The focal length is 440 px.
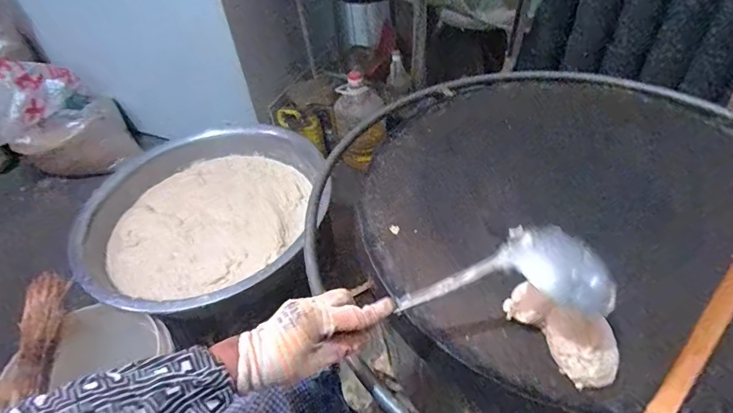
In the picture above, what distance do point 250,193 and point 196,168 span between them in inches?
6.28

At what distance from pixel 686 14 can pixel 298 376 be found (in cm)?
125.3

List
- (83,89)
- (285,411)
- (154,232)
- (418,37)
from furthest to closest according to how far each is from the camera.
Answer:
(83,89)
(418,37)
(154,232)
(285,411)

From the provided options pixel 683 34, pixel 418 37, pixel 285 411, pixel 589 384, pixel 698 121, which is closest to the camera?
pixel 589 384

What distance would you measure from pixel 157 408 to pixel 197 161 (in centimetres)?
87.3

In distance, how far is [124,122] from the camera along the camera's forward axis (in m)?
1.78

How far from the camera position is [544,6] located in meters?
1.21

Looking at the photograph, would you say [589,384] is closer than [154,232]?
Yes

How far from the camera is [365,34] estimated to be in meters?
1.64

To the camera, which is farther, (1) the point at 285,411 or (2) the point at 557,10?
(2) the point at 557,10

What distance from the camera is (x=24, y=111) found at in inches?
65.87

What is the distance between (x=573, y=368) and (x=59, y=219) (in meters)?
1.97

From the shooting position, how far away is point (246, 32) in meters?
1.52

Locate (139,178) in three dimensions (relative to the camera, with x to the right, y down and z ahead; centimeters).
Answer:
(-56.8, -7.1, 110.2)

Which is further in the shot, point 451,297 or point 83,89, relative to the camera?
point 83,89

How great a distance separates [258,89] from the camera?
180.7 cm

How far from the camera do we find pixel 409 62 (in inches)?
55.04

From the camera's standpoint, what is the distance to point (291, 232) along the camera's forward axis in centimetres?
101.1

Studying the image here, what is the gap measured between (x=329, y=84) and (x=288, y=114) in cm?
19.1

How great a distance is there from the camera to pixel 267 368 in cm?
41.1

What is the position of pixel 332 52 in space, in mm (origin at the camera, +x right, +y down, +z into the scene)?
(-128, -588, 1687)

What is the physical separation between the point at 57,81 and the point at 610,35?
1.94 meters

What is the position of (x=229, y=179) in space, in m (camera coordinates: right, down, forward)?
(-0.351, -0.068, 1.128)
